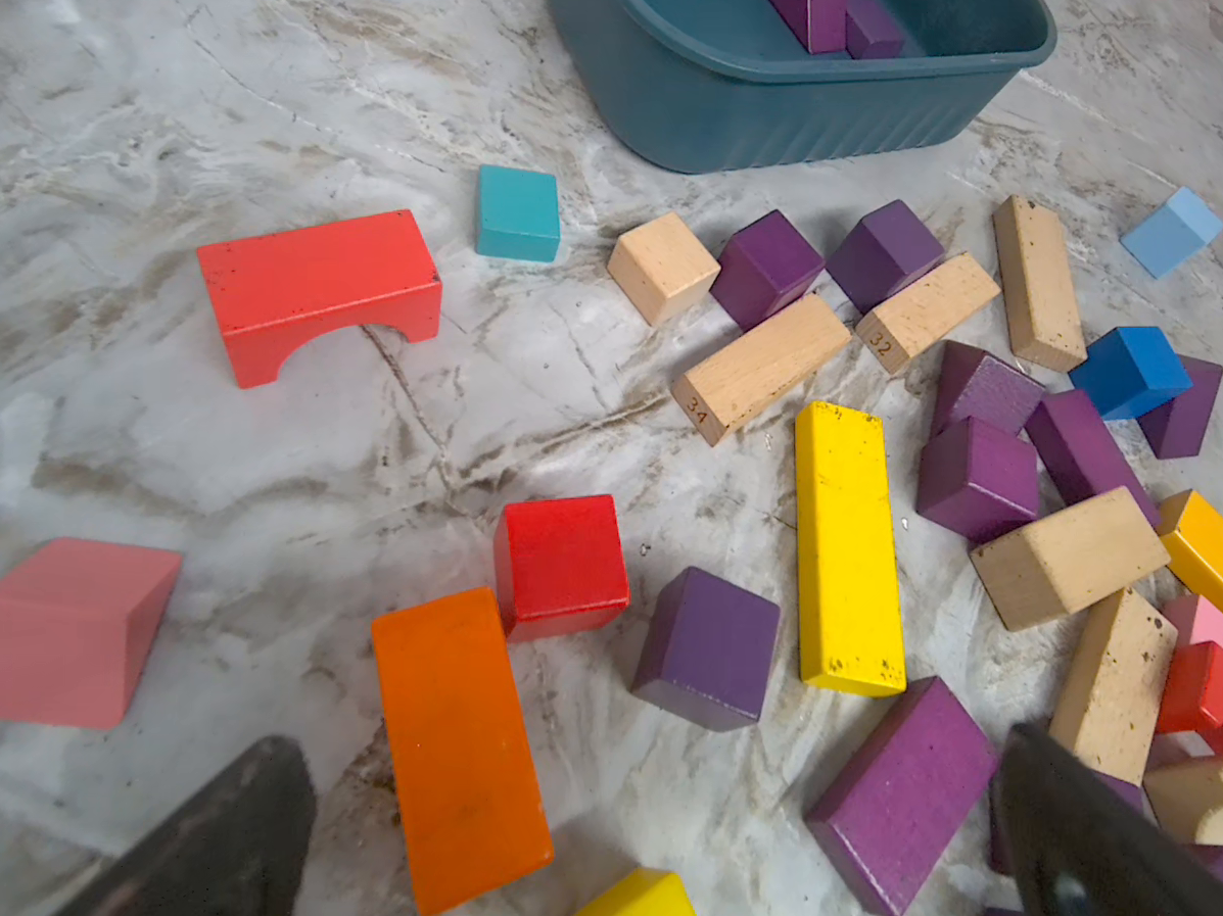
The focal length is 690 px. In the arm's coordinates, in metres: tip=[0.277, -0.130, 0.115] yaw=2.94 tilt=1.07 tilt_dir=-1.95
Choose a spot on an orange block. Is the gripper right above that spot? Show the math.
Orange block: pixel (465, 775)
Where the gripper would land: (535, 796)
Error right in the image ≈ -0.020 m
Error up in the image ≈ 0.002 m
Image right, in the arm's axes = (cos(yaw), sin(yaw)) = (cos(2.94), sin(2.94)) = (-0.980, 0.200)
Image up, in the arm's axes = (-sin(yaw), cos(yaw)) = (-0.200, -0.980)
Move = error right × image right + error up × image up = -0.020 × (-0.980, 0.200) + 0.002 × (-0.200, -0.980) = (0.019, -0.006) m
New position = tip + move = (0.277, -0.130) + (0.019, -0.006) = (0.296, -0.136) m
Distance to move = √(0.019² + (-0.006)²) = 0.01992 m
Lined up (within 0.02 m)? 0.01992 < 0.02, so yes
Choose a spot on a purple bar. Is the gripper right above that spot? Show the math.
Purple bar: pixel (887, 818)
Where the gripper would land: (535, 796)
Error right in the image ≈ 0.095 m
Error up in the image ≈ -0.005 m
Image right, in the arm's axes = (cos(yaw), sin(yaw)) = (cos(2.94), sin(2.94)) = (-0.980, 0.200)
Image up, in the arm's axes = (-sin(yaw), cos(yaw)) = (-0.200, -0.980)
Move = error right × image right + error up × image up = 0.095 × (-0.980, 0.200) + (-0.005) × (-0.200, -0.980) = (-0.092, 0.024) m
New position = tip + move = (0.277, -0.130) + (-0.092, 0.024) = (0.185, -0.106) m
Distance to move = √((-0.092)² + 0.024²) = 0.095 m
Lined up (within 0.02 m)? 0.095 ≥ 0.02, so no
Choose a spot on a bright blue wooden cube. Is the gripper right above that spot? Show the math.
Bright blue wooden cube: pixel (1132, 375)
Where the gripper would land: (535, 796)
Error right in the image ≈ 0.236 m
Error up in the image ≈ 0.145 m
Image right, in the arm's axes = (cos(yaw), sin(yaw)) = (cos(2.94), sin(2.94)) = (-0.980, 0.200)
Image up, in the arm's axes = (-sin(yaw), cos(yaw)) = (-0.200, -0.980)
Move = error right × image right + error up × image up = 0.236 × (-0.980, 0.200) + 0.145 × (-0.200, -0.980) = (-0.260, -0.095) m
New position = tip + move = (0.277, -0.130) + (-0.260, -0.095) = (0.017, -0.225) m
Distance to move = √((-0.260)² + (-0.095)²) = 0.277 m
Lined up (within 0.02 m)? 0.277 ≥ 0.02, so no
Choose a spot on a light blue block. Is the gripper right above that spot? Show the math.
Light blue block: pixel (513, 192)
Where the gripper would land: (535, 796)
Error right in the image ≈ -0.027 m
Error up in the image ≈ 0.172 m
Image right, in the arm's axes = (cos(yaw), sin(yaw)) = (cos(2.94), sin(2.94)) = (-0.980, 0.200)
Image up, in the arm's axes = (-sin(yaw), cos(yaw)) = (-0.200, -0.980)
Move = error right × image right + error up × image up = -0.027 × (-0.980, 0.200) + 0.172 × (-0.200, -0.980) = (-0.008, -0.174) m
New position = tip + move = (0.277, -0.130) + (-0.008, -0.174) = (0.269, -0.304) m
Distance to move = √((-0.008)² + (-0.174)²) = 0.174 m
Lined up (within 0.02 m)? 0.174 ≥ 0.02, so no
